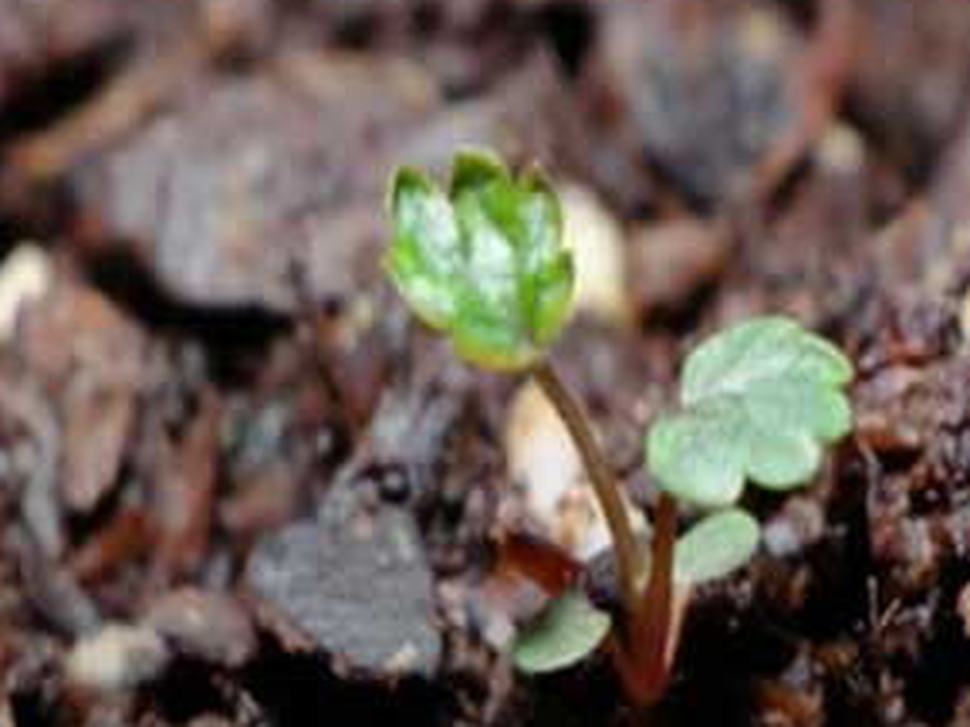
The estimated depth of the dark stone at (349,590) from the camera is 0.115 m.
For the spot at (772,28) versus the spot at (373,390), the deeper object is the spot at (772,28).
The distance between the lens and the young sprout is 0.104 m.
